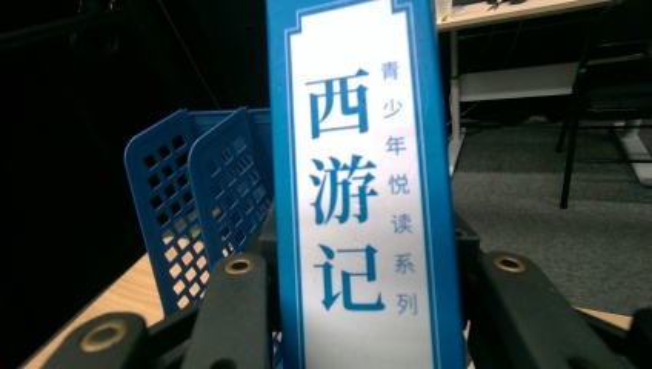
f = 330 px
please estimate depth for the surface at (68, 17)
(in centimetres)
116.0 cm
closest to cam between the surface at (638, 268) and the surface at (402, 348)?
the surface at (402, 348)
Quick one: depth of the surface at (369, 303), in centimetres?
6.8 cm
